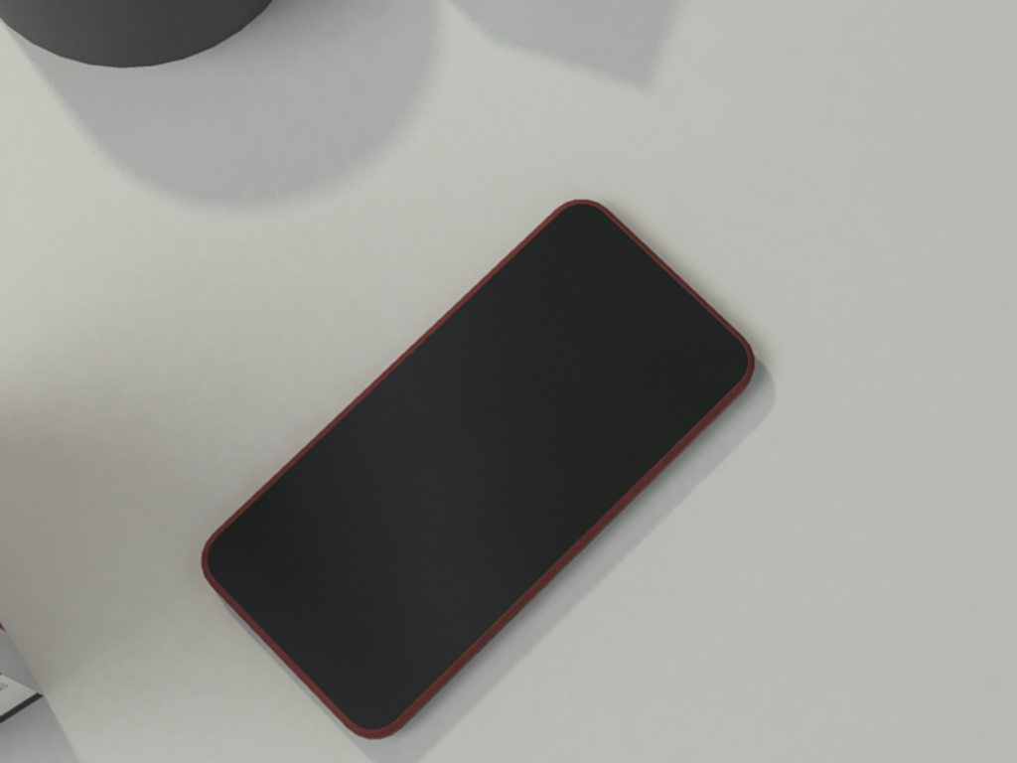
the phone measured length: 0.15 metres.
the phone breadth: 0.07 metres.
